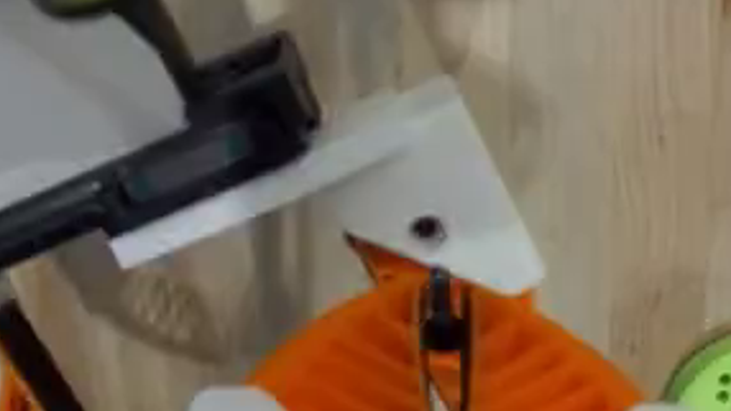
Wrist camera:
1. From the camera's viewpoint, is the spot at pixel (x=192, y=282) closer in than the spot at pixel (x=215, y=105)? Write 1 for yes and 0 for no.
0
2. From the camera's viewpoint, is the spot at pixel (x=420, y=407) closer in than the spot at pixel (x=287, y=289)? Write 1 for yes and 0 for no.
1
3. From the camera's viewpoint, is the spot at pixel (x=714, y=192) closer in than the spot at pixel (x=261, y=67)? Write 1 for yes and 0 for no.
0
